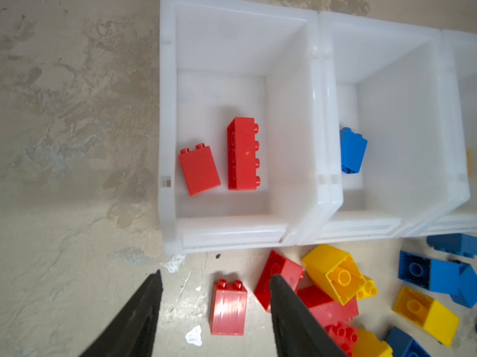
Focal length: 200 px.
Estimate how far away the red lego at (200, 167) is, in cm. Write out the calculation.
Physical size ≈ 3.1 cm
Edge pixels: (183, 173), (214, 163)
Size in the image = √((214 − 183)² + (173 − 163)²) = 33 px
Depth = focal length × physical size ÷ size in the image = 200 × 3.1 ÷ 33 = 18.8 cm
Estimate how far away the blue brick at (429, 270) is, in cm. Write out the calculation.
Physical size ≈ 3.2 cm
Edge pixels: (425, 288), (432, 259)
Size in the image = √((432 − 425)² + (288 − 259)²) = 30 px
Depth = focal length × physical size ÷ size in the image = 200 × 3.2 ÷ 30 = 21.3 cm
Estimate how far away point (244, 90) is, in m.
0.220
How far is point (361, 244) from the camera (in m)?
0.234
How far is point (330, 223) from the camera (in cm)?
18.0
